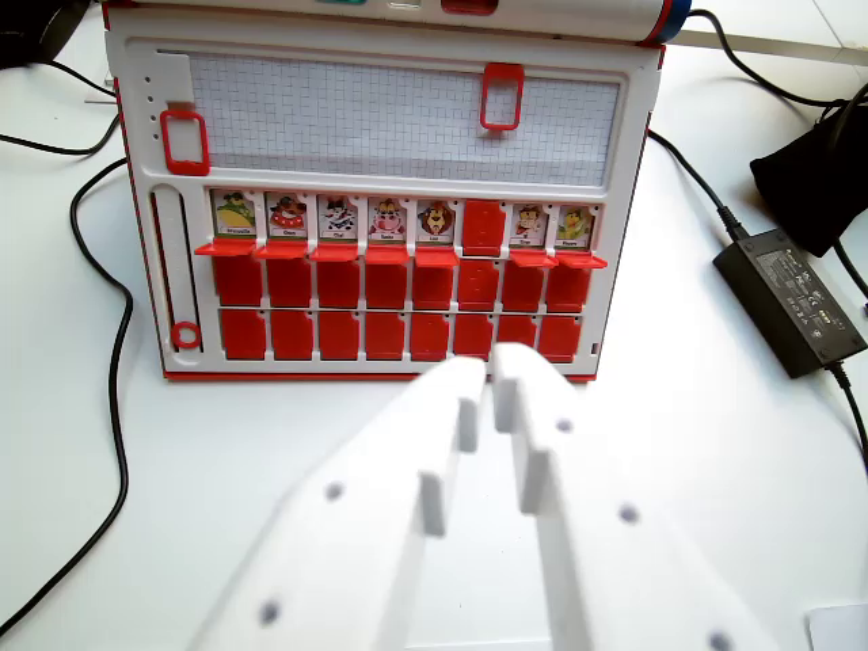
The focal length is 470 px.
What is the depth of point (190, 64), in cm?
25.6
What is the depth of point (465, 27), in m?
0.261
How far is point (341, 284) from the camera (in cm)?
31.0
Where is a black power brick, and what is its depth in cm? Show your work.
Location: (766, 271)
Endpoints: (745, 237), (829, 362)
Size in pixels = √((829 − 745)² + (362 − 237)²) = 151 px
Real size ≈ 11.5 cm
Distance from the camera = focal length × real size / size in pixels = 470 × 11.5 / 151 = 35.8 cm
